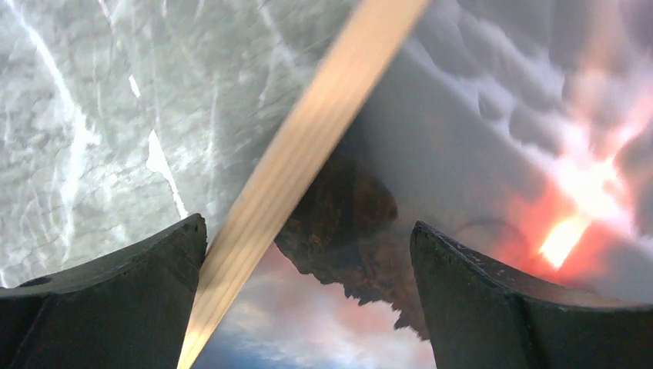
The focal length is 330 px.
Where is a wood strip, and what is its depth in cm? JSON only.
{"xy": [375, 32], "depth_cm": 12.2}
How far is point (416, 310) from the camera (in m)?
0.219
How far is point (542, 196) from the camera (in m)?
0.207
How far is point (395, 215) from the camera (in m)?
0.201
